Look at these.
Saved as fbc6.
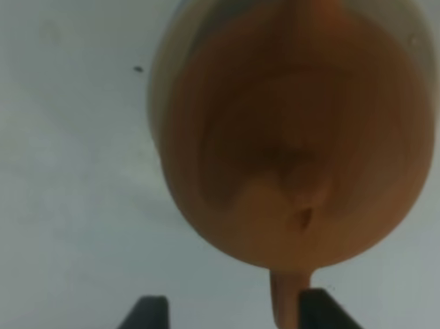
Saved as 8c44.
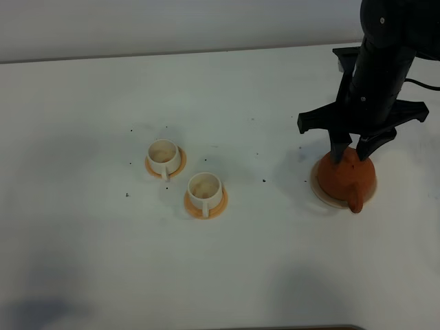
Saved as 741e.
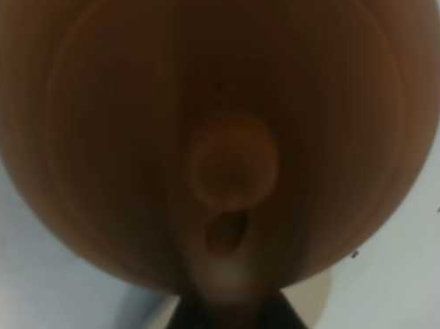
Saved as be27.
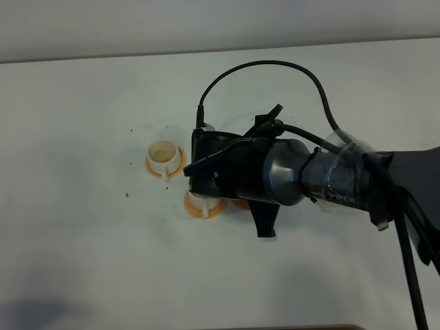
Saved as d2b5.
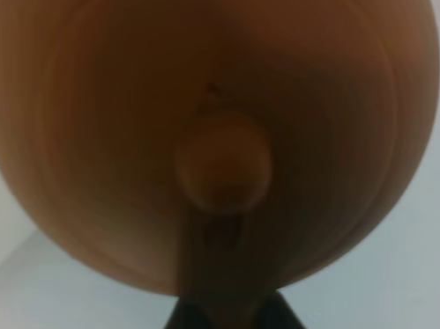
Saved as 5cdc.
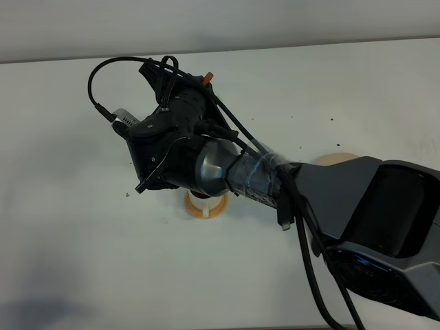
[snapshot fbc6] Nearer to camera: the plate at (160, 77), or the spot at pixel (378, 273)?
the plate at (160, 77)

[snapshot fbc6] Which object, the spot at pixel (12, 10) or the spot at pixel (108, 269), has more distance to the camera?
the spot at pixel (108, 269)

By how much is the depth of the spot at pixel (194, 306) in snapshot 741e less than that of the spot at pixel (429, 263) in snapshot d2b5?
170 mm

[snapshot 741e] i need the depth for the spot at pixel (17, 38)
~129 mm

